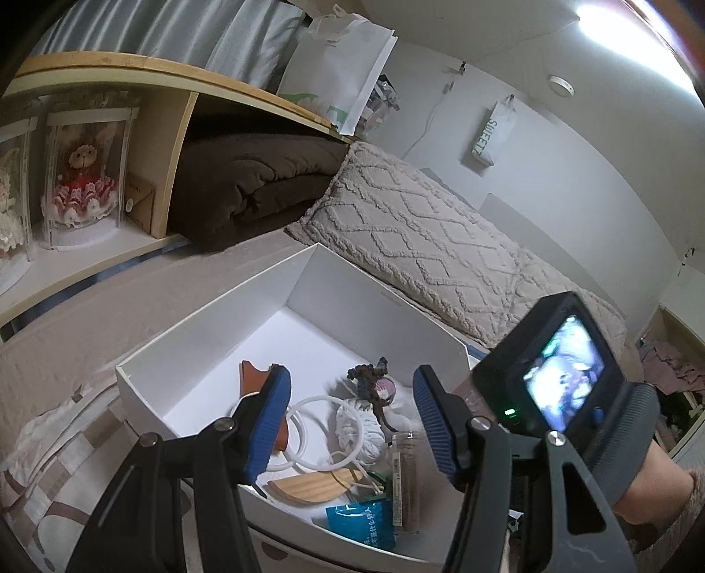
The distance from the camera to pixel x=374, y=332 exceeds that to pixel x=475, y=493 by 33.9 cm.
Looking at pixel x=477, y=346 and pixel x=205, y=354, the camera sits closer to pixel x=205, y=354.
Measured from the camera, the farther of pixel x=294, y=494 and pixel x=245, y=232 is pixel x=245, y=232.
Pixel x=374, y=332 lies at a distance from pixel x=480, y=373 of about 27.0 cm.
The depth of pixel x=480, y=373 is 11.9 cm.
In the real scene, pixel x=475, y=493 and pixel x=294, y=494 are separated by 19.5 cm, point to point.
